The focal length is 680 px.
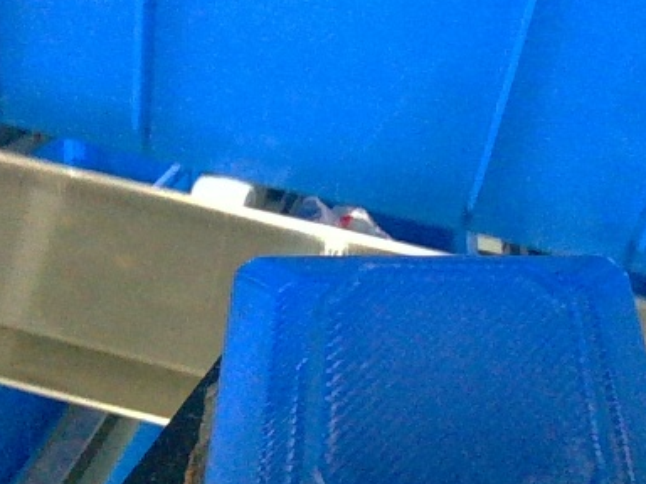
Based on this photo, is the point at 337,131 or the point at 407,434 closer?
the point at 407,434

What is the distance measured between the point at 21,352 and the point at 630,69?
0.823 ft

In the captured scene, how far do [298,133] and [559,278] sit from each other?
20.1 cm

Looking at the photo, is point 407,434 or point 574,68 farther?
point 574,68

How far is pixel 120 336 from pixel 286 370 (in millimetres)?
207

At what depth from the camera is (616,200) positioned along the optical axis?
0.257 metres

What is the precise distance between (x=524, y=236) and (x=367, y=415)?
0.722 ft

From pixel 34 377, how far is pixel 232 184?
0.109 m

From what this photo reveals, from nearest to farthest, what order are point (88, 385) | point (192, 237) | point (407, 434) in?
point (407, 434) < point (192, 237) < point (88, 385)

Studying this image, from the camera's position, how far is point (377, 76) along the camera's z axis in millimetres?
250

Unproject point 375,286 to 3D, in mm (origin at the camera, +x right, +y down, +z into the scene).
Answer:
(6, 5, 74)

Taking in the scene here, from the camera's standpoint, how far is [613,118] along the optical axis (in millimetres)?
242

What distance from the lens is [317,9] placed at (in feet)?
0.794

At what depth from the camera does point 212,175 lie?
294 millimetres

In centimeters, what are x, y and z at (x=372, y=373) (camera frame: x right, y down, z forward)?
(0.5, 1.3, 6.9)

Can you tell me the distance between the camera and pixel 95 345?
0.259m

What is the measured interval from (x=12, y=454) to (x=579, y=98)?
70.9 cm

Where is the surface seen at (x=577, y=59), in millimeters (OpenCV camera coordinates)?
(90, -65, 234)

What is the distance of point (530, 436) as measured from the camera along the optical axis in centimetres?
6.6

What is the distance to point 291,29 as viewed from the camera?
0.248m

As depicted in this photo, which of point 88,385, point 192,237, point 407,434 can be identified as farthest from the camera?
point 88,385

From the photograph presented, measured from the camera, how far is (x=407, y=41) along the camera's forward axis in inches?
9.50

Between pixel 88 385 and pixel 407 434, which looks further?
pixel 88 385
